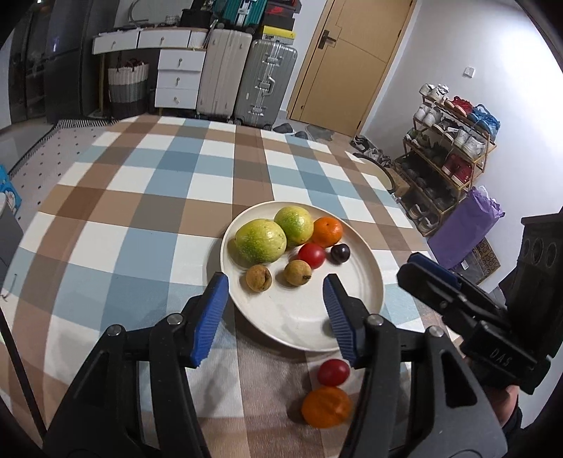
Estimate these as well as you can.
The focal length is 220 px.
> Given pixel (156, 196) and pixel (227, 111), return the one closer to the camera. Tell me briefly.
Pixel (156, 196), by the look of it.
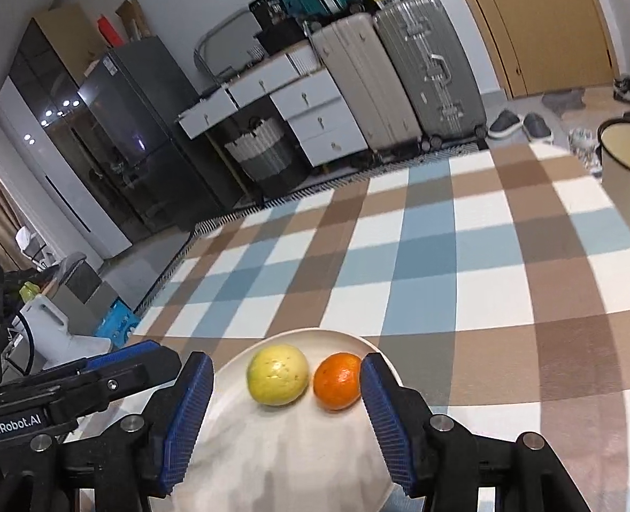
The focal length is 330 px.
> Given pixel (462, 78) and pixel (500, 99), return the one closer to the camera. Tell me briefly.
Pixel (462, 78), by the look of it.
